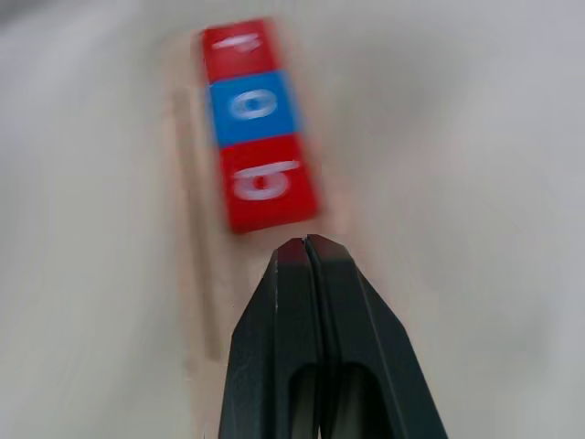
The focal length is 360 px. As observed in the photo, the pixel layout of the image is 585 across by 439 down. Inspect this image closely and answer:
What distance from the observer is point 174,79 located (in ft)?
0.519

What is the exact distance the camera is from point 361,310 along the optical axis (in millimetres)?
64

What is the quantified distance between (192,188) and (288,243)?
0.058 metres

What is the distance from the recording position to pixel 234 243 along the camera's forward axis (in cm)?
11.8

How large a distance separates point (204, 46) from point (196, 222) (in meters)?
0.079

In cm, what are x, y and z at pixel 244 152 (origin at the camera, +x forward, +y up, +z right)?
(12.4, 2.3, -1.5)

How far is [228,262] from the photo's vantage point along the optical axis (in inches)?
4.55

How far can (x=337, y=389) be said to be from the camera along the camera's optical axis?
0.060 metres

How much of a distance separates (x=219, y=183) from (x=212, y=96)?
37 millimetres

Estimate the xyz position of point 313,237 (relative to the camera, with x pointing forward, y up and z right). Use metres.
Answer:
(0.089, -0.004, 0.006)

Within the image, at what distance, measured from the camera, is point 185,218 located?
127mm

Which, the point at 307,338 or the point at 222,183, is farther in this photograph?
the point at 222,183

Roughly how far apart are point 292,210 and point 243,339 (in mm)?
58

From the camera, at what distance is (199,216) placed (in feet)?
0.411

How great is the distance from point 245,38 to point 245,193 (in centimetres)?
7.4

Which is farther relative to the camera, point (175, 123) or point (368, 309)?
point (175, 123)

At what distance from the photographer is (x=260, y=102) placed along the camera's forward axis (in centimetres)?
13.6

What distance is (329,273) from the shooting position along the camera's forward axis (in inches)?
2.78

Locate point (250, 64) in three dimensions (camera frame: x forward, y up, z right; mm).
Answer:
(143, 62, -14)
